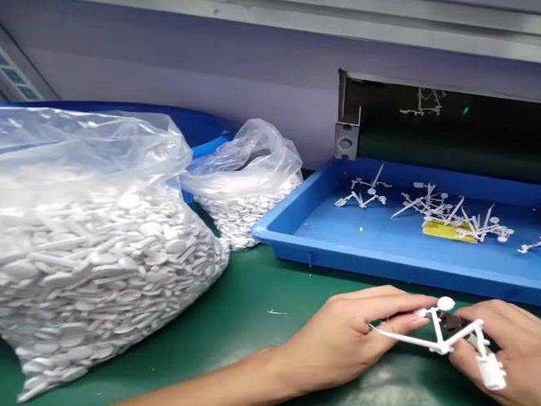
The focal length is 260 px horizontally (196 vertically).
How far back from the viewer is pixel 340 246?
30.9cm

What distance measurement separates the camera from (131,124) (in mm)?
279

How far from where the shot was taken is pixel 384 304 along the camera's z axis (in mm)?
190

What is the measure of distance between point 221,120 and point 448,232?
543mm

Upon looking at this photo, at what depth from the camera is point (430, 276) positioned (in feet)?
0.895

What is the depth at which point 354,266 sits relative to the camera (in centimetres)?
33.9

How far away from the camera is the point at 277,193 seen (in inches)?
17.23

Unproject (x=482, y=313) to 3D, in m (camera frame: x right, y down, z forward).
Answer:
(0.174, 0.128, 0.172)

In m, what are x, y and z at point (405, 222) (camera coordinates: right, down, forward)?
(0.233, 0.044, 0.435)

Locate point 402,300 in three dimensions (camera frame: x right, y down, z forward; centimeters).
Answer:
(10.4, 10.9, 19.3)

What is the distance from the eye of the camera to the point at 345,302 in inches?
8.00

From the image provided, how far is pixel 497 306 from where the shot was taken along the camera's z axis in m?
0.173

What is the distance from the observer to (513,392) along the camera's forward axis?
12.7cm
